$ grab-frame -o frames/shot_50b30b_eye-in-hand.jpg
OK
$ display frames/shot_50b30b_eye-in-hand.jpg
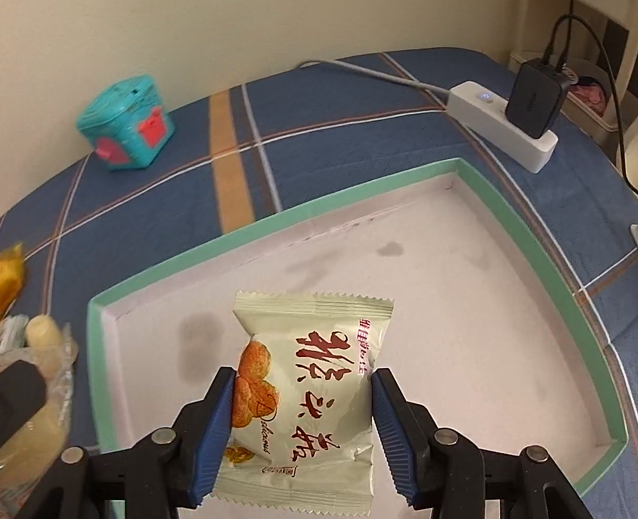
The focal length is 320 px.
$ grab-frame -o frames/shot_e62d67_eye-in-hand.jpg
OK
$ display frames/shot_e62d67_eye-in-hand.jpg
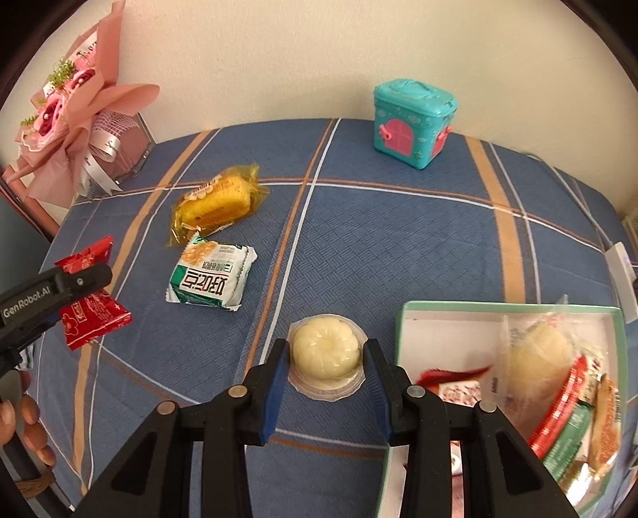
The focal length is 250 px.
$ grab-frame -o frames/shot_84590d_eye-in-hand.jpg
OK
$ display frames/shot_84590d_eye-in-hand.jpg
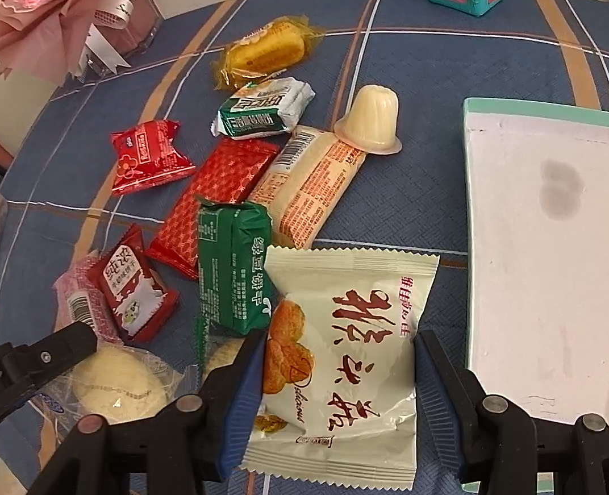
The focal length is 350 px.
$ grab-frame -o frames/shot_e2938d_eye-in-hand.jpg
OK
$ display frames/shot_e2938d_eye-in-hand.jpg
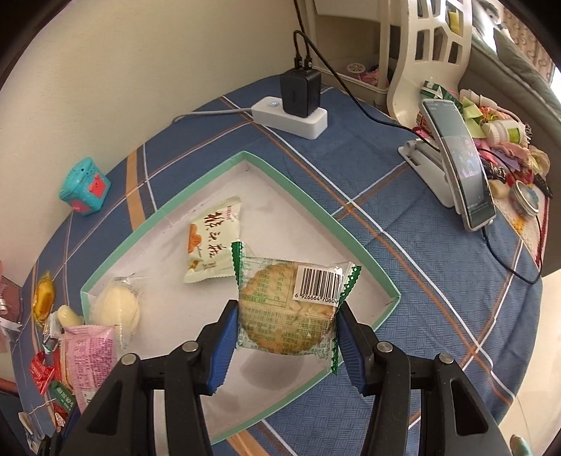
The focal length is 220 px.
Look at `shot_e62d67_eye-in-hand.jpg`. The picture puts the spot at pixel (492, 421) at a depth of 0.053 m.
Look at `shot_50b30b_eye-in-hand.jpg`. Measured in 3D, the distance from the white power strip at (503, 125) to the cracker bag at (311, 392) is 0.287 m.
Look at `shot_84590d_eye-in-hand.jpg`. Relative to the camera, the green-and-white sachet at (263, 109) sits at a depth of 0.240 m.
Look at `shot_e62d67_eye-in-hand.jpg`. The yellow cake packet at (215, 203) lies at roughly 0.200 m from the camera.
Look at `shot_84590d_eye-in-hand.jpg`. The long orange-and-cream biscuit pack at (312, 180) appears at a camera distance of 0.212 m.
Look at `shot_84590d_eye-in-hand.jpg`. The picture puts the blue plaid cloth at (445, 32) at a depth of 0.269 m.
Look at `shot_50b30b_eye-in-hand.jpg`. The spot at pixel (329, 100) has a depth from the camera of 0.319 m.
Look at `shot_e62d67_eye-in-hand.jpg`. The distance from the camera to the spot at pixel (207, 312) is 0.191 m.
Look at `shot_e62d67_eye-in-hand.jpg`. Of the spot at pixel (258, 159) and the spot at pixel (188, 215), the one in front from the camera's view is the spot at pixel (188, 215).
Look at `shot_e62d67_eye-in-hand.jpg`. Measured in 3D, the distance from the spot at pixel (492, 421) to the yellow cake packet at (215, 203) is 0.238 m.
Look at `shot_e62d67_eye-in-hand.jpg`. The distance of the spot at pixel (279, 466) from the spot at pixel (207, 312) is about 0.137 m.
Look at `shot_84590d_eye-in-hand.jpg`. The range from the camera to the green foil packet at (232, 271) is 0.190 m.
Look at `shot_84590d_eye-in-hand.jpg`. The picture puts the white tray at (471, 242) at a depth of 0.165 m.
